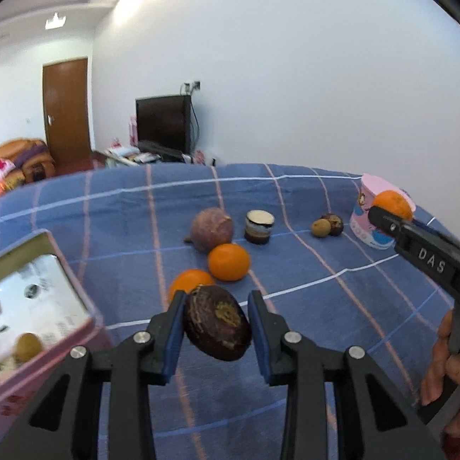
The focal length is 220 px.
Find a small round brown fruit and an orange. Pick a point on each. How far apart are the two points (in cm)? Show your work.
Small round brown fruit: pixel (336, 222), depth ~ 28.2 cm
Orange: pixel (228, 261), depth ~ 19.8 cm
Difference in the image plane ~ 17.0 cm
Depth difference = 28.2 - 19.8 = 8.4 cm
Distance = sqrt(difference in the image plane**2 + depth difference**2) = sqrt(17.0**2 + 8.4**2) = 19.0 cm
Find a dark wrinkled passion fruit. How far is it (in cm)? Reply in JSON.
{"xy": [216, 325], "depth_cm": 9.6}
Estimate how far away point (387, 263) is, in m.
0.24
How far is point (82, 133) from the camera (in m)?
3.08
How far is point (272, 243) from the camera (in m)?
0.27
